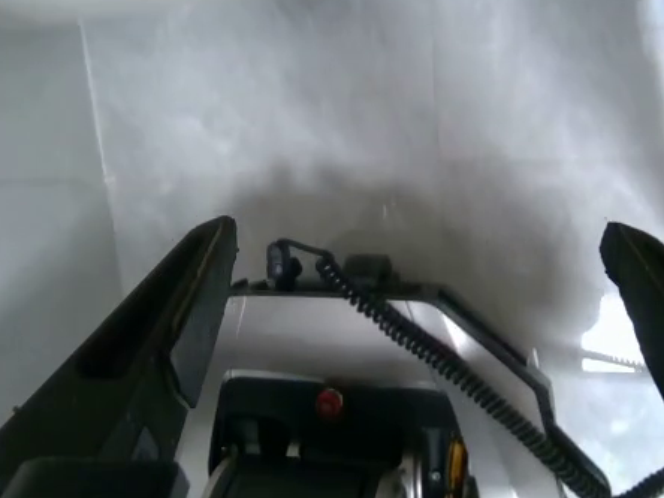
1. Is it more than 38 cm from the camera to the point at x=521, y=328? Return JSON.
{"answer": true}
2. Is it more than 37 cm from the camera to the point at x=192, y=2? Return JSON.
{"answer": true}
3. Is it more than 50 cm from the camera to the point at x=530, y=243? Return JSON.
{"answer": true}
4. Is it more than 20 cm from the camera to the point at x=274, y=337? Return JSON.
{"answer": true}
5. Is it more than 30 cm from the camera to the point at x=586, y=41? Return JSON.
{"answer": true}
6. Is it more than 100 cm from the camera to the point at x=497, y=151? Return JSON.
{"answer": false}
